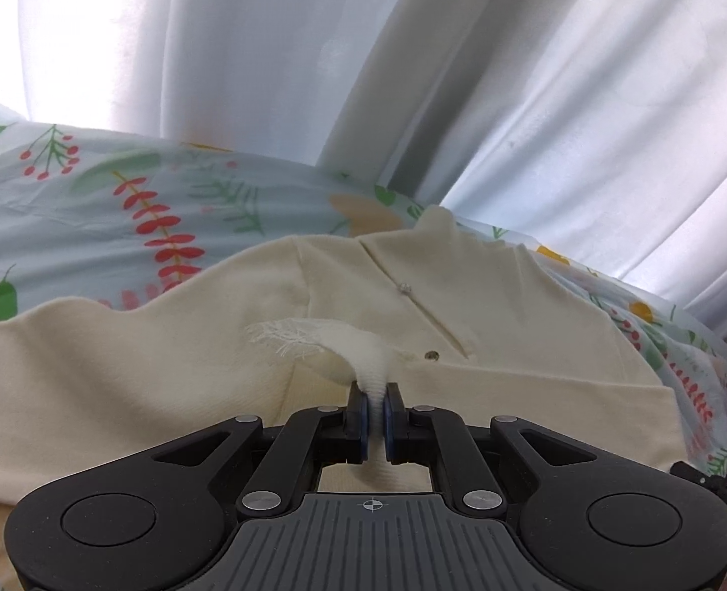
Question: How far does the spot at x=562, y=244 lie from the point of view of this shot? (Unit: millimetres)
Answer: around 451 mm

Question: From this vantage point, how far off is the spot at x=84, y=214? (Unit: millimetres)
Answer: around 217 mm

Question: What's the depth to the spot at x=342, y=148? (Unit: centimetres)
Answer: around 33.0 cm

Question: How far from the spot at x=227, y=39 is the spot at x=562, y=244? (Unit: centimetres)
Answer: around 45.6 cm

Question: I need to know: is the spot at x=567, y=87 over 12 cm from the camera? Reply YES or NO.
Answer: YES

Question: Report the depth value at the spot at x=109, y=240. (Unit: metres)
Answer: around 0.216 m

